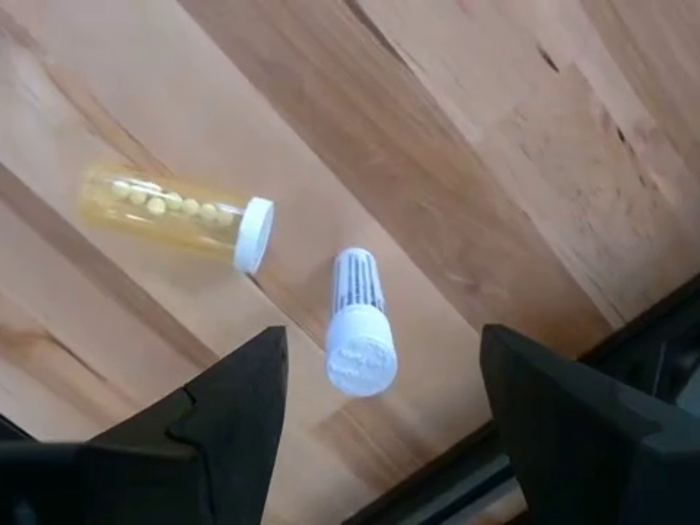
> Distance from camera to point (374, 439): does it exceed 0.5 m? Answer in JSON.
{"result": false}
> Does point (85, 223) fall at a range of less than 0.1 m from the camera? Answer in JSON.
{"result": false}
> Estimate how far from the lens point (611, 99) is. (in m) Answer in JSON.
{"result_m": 0.165}
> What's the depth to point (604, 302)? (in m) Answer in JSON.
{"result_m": 0.193}
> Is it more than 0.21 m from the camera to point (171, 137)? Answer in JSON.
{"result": false}
